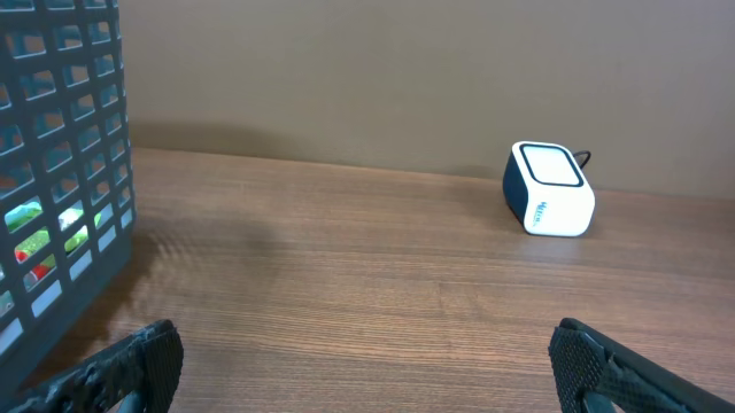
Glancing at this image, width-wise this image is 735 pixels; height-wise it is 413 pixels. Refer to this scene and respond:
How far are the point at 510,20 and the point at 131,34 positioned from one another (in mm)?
552

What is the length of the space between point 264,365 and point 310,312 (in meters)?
0.065

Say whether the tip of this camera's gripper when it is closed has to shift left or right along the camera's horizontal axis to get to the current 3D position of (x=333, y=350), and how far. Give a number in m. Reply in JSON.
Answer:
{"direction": "left", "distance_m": 0.027}

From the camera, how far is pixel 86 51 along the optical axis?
25.8cm

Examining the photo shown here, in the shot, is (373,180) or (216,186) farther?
(373,180)

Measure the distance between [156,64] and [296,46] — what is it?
8.73 inches

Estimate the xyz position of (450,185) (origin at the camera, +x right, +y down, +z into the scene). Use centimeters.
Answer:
(13.1, -3.6, 59.4)

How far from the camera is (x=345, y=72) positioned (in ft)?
1.851

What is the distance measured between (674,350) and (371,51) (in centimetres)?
49.9

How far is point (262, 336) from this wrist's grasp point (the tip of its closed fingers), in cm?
23.9

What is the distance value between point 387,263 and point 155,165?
1.317ft

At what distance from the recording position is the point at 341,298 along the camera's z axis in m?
0.353

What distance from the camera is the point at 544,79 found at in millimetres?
558

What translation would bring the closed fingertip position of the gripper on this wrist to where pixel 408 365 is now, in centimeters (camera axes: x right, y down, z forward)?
(3.2, 9.1, 19.8)

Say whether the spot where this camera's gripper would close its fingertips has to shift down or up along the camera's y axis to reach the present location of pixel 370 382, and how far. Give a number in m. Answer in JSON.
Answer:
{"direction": "down", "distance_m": 0.097}

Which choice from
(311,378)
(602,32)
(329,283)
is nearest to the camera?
(311,378)

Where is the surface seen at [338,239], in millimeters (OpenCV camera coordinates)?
(-36, 37, 440)

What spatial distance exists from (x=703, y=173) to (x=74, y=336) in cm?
87.7

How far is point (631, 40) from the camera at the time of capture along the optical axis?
52.5 centimetres

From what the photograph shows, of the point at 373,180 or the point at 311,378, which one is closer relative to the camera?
the point at 311,378

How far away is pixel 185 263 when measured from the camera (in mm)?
377

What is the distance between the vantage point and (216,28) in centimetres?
53.9

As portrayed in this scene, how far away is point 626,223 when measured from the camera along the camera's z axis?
21.14 inches

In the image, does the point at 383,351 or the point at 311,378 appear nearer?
the point at 311,378

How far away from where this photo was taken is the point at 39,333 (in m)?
0.260

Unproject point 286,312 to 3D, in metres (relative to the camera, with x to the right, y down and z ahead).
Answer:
(-0.073, 0.093, 0.331)

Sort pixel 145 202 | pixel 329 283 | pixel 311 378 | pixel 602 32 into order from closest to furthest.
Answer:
pixel 311 378
pixel 329 283
pixel 145 202
pixel 602 32
